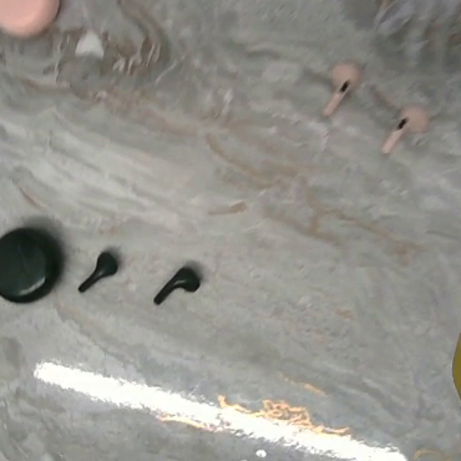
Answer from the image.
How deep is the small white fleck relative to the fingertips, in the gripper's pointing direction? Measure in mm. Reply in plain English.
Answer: Looks like 270 mm.
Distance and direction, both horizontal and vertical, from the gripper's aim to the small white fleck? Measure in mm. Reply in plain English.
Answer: The offset is 88 mm to the left and 6 mm up.
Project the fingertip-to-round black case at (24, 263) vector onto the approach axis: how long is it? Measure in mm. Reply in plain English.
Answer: Still 183 mm.
